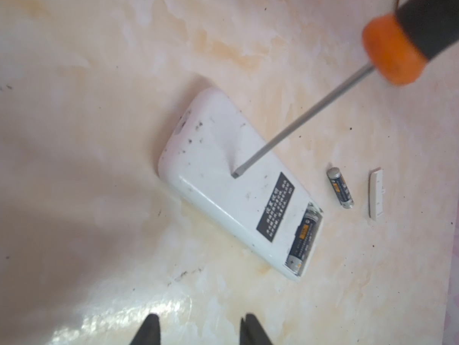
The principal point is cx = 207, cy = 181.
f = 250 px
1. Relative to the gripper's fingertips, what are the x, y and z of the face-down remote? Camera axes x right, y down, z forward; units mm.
(13, -54, 35)
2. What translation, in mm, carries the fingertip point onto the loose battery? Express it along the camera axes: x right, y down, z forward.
(125, -47, 127)
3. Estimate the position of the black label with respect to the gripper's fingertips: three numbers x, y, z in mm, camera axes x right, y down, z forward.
(47, -38, 58)
